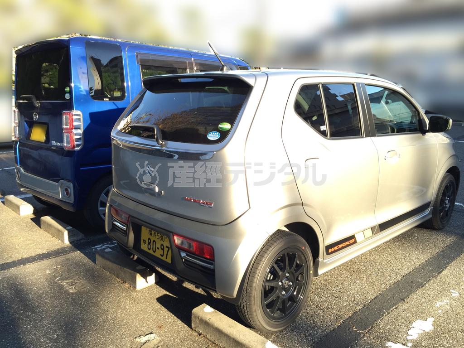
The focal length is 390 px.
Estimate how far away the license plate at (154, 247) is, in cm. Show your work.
Edge pixels: (142, 226), (171, 263)
True span ≈ 28.5 cm
Apparent span = √((171 - 142)² + (263 - 226)²) = 47 px
Depth = focal length × true span / apparent span = 390 × 28.5 / 47 = 236.5 cm
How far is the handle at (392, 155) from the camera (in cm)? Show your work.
Edge pixels: (385, 156), (399, 154)
True span ≈ 10.7 cm
Apparent span = √((399 - 385)² + (156 - 154)²) = 14 px
Depth = focal length × true span / apparent span = 390 × 10.7 / 14 = 298.1 cm
